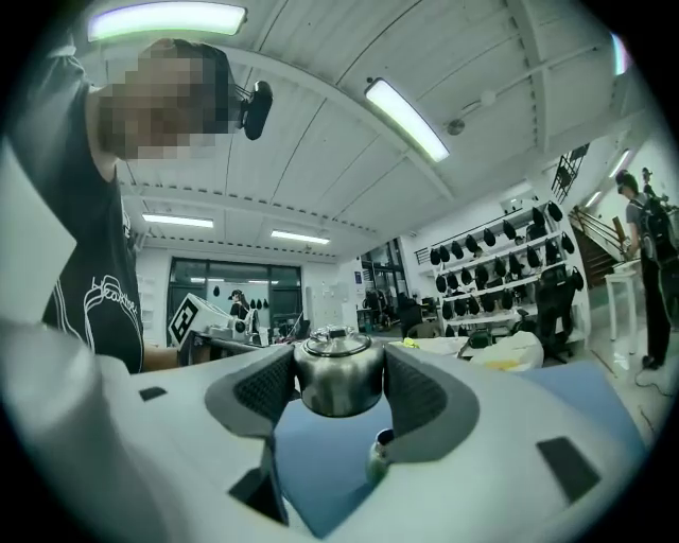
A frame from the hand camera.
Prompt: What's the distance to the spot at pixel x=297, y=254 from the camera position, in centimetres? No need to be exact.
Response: 457cm.

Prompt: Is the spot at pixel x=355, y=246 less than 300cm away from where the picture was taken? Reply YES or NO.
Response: NO.

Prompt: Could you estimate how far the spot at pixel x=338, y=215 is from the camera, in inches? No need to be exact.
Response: 120in.

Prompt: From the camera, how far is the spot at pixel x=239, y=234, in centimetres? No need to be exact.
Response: 316cm.

